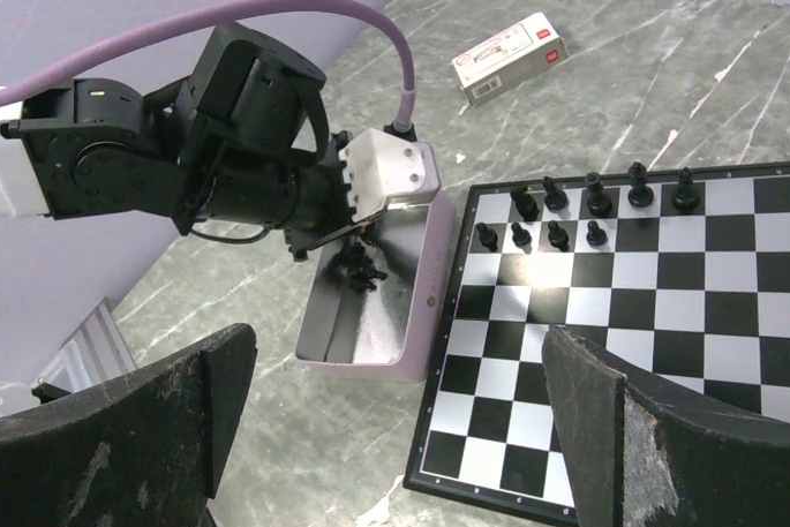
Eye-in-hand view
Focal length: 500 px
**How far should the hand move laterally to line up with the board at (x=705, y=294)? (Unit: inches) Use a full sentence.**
Taken left-right from the claw, the board is located 8.3 inches right.

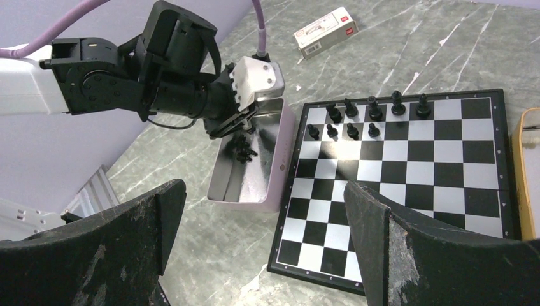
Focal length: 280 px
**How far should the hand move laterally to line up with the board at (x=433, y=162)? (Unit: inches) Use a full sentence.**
Taken left-right from the claw, the board is located 8.2 inches right.

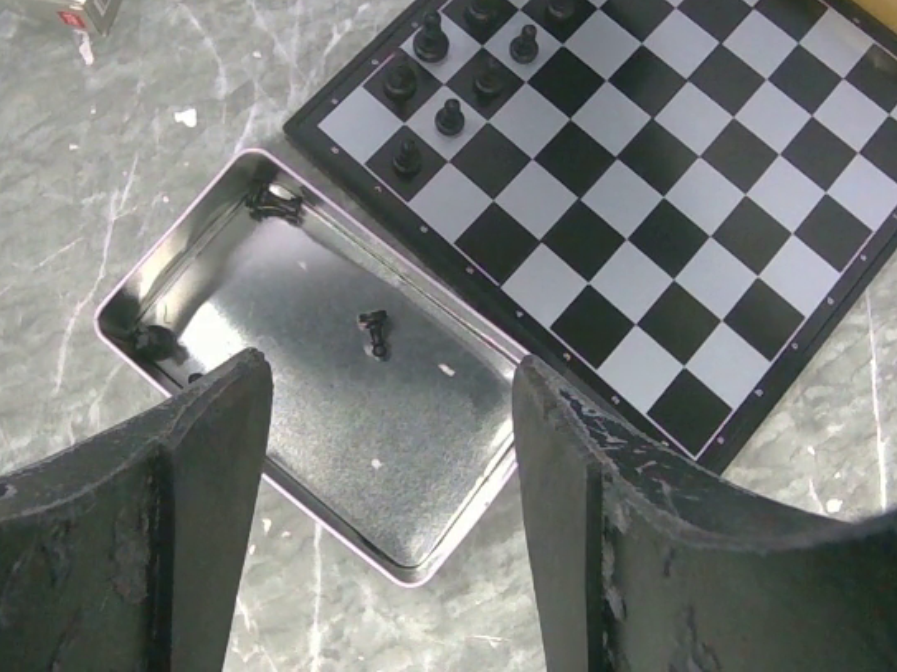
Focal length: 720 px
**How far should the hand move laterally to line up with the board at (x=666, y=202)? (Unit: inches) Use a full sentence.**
Taken left-right from the claw, the board is located 5.3 inches right.

